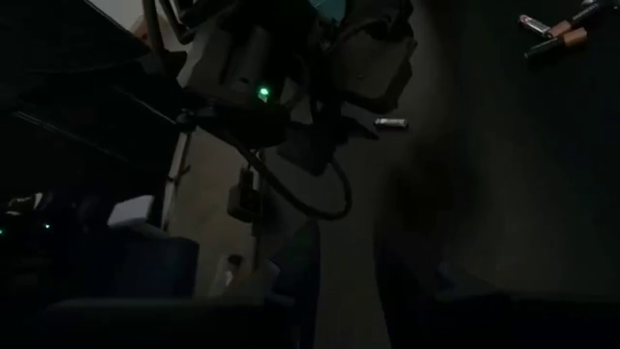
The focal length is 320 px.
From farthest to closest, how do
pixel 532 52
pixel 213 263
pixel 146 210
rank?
pixel 213 263, pixel 146 210, pixel 532 52

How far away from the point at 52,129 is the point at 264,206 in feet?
8.054

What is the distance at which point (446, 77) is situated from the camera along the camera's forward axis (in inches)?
15.13

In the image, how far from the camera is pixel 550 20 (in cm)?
33.4

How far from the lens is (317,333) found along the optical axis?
0.339 meters

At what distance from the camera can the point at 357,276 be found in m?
0.341

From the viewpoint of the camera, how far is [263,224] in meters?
0.469

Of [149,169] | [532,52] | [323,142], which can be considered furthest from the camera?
[149,169]

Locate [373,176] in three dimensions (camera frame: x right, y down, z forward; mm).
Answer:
(74, 1, 385)

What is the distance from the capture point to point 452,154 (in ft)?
1.101

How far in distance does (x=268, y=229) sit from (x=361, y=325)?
19.5cm

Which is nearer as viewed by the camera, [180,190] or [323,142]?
[323,142]

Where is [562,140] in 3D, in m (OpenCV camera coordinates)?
(0.223, -0.032, 0.279)

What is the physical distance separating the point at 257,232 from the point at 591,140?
39.6 centimetres

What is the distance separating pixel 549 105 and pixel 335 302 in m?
0.291

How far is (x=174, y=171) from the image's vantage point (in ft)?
9.005

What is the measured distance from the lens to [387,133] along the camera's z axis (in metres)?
0.402

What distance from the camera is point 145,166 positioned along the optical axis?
2.613 m

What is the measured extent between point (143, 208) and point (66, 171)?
152.6 cm

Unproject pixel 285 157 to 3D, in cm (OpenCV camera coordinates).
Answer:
(-2.6, -1.8, 29.9)

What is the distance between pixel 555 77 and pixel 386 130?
0.587ft

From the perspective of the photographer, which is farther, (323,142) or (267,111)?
(323,142)

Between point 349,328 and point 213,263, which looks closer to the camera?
point 349,328
